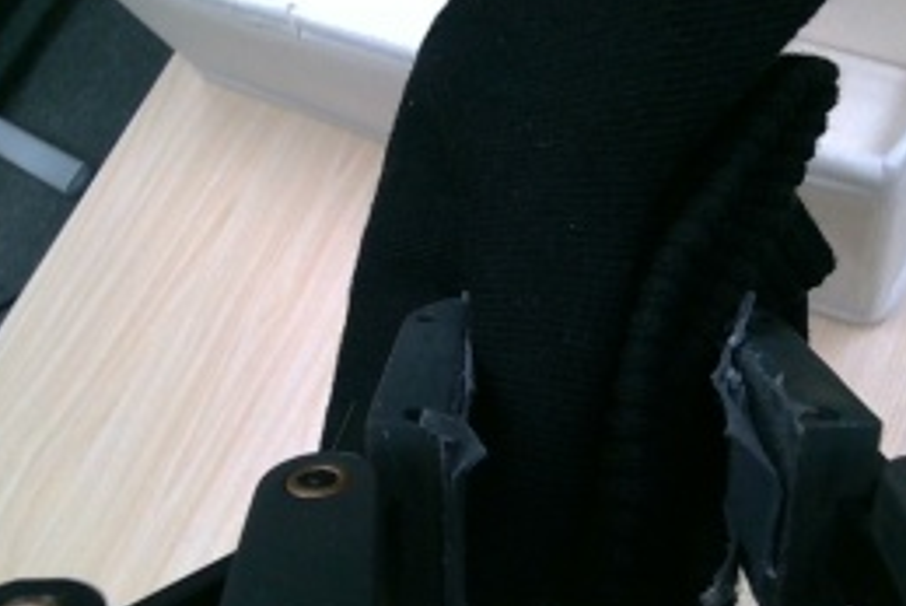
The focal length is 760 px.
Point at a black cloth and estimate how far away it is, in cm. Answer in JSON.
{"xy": [610, 124], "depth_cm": 8.5}
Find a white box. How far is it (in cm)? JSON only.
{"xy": [313, 36], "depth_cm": 28.6}
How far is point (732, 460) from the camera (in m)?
0.086
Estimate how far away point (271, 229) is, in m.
0.391
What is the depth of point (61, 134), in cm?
158.2
